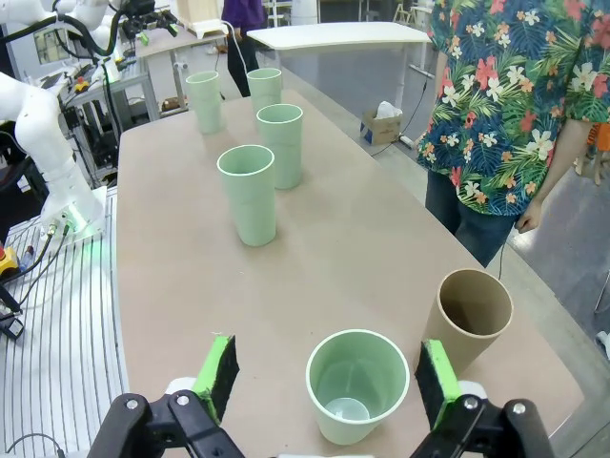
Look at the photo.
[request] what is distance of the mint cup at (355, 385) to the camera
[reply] 0.375 m
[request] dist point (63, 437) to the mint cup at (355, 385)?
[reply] 0.578 m
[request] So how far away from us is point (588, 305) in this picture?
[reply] 1.444 m
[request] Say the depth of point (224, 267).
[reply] 0.572 m
